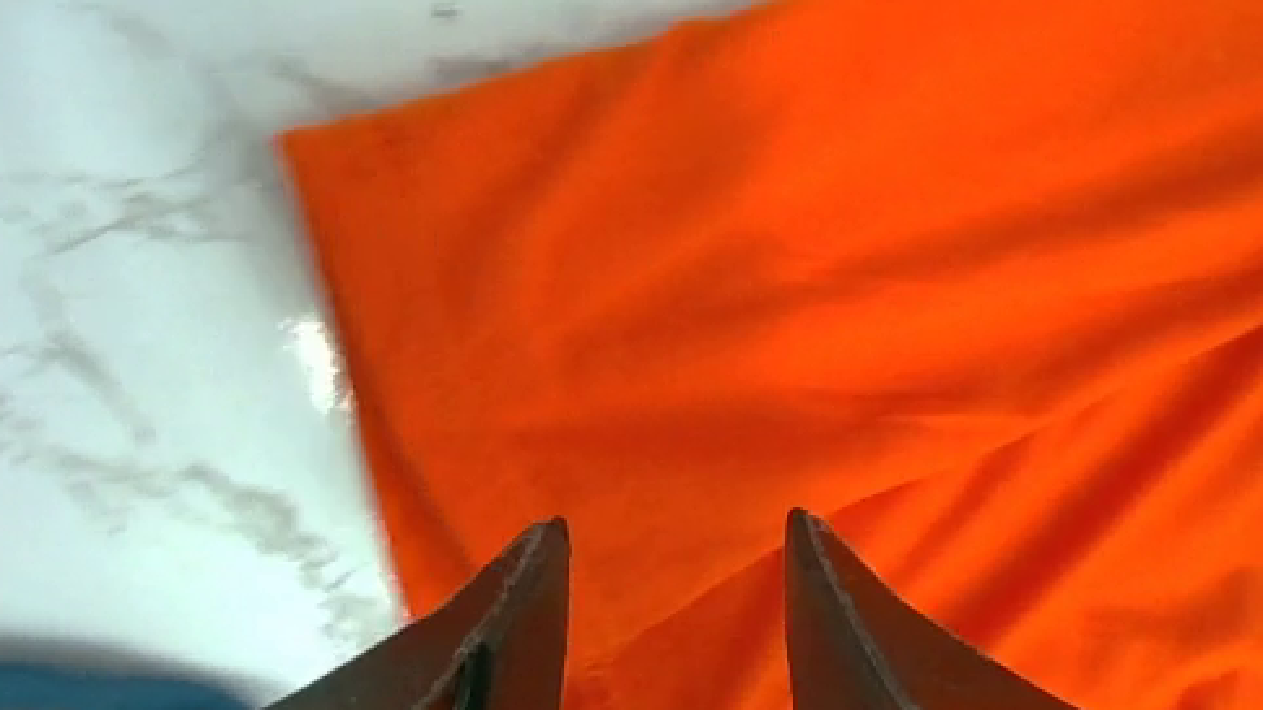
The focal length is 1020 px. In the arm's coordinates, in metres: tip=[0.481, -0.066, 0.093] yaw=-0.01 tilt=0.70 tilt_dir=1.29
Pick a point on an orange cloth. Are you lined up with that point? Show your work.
Orange cloth: at (1058, 256)
Where the gripper would land if lowered straight down: (602, 429)
Gap right in the picture ≈ 0.108 m
Gap up in the picture ≈ 0.034 m
Picture right, in the arm's axes = (cos(yaw), sin(yaw)) = (cos(-0.01), sin(-0.01)) = (1.000, -0.010)
Picture up, in the arm's axes = (-sin(yaw), cos(yaw)) = (0.010, 1.000)
Move = gap right × picture right + gap up × picture up = 0.108 × (1.000, -0.010) + 0.034 × (0.010, 1.000) = (0.108, 0.033) m
Target = tip + move = (0.481, -0.066) + (0.108, 0.033) = (0.589, -0.033) m
Distance to move = √(0.108² + 0.033²) = 0.113 m
Lined up (within 0.02 m)? 0.113 ≥ 0.02, so no
